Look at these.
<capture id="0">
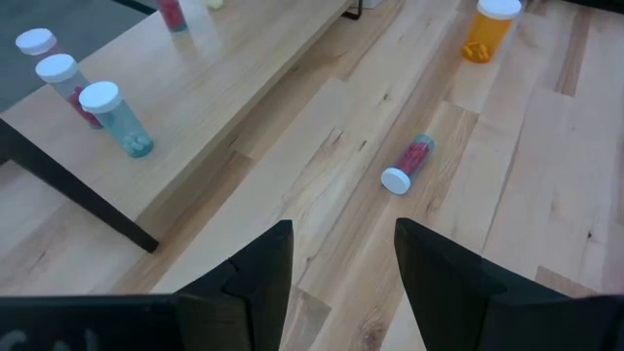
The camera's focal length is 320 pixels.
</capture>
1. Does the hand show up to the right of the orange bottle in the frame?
no
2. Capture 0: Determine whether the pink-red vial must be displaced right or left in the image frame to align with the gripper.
left
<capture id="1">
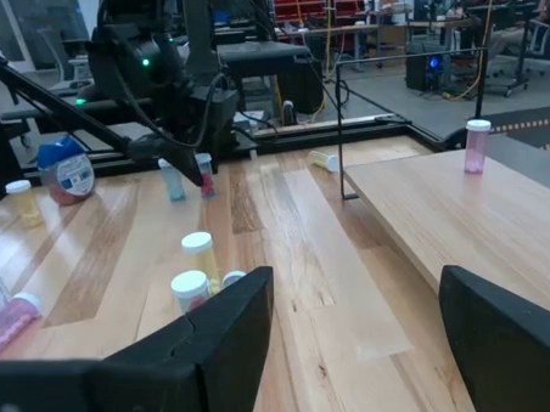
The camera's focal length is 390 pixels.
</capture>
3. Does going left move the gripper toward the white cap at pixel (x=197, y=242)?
yes
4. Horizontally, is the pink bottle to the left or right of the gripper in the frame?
right
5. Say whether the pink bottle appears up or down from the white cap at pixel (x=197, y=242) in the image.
up
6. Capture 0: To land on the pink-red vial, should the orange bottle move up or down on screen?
down
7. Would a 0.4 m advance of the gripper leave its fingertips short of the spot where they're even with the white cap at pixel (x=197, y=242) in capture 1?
no
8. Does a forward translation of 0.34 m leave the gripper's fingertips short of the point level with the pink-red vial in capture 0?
no
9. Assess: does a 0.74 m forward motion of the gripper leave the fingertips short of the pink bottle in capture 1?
no
